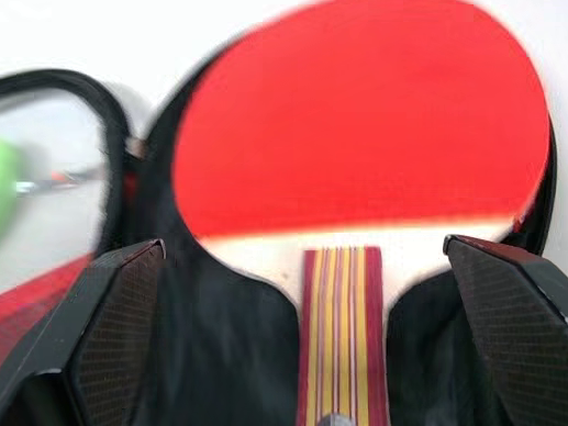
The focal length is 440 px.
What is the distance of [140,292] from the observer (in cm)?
8.5

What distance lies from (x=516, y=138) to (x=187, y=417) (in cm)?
15.0

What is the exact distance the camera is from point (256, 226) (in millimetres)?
171

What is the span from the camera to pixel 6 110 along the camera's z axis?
278mm

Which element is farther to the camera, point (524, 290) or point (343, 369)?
point (343, 369)

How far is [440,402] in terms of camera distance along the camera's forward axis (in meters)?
0.134

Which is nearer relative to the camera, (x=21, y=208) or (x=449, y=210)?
(x=449, y=210)

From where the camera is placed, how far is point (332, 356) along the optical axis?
0.131m

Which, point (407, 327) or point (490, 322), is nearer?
point (490, 322)

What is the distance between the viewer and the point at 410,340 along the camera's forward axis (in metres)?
0.143

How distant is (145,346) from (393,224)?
9.7cm

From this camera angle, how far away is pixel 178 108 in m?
0.226

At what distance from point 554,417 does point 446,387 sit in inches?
2.73

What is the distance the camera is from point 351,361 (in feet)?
0.420

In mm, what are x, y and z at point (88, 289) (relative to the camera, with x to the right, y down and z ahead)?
(-33, 13, 70)

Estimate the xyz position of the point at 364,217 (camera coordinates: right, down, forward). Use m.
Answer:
(0.029, 0.002, 0.159)

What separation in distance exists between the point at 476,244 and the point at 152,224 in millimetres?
139
